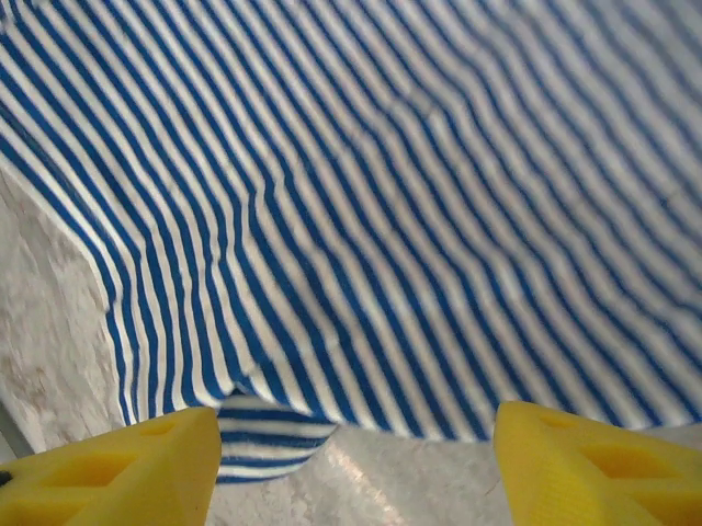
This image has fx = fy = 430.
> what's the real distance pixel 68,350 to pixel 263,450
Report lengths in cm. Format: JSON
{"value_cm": 11.8}
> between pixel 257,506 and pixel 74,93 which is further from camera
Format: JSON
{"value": "pixel 74,93"}
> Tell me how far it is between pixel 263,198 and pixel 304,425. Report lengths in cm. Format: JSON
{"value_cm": 9.5}
